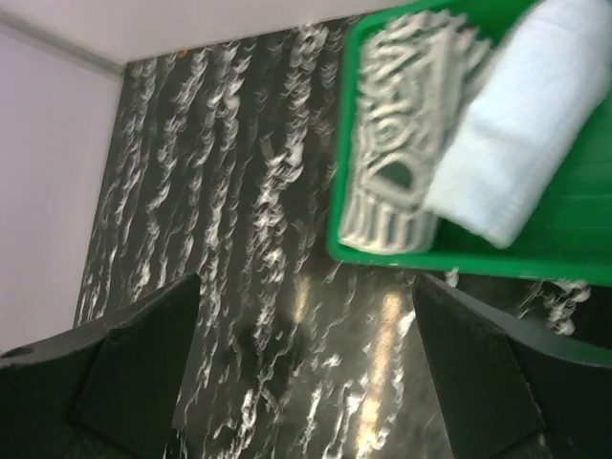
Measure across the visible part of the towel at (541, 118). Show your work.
True span ≈ 7.5 cm
Edges: (485, 86), (575, 138)
Span in the image = sqrt((575 - 485)^2 + (138 - 86)^2) = 104 px
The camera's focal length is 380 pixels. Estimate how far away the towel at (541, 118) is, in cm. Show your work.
Depth = focal length * true span / span in the image = 380 * 7.5 / 104 = 27.4 cm
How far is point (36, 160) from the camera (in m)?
0.741
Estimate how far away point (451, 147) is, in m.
0.294
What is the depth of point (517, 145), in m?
0.272
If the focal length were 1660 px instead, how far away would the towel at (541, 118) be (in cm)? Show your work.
Depth = focal length * true span / span in the image = 1660 * 7.5 / 104 = 119.7 cm
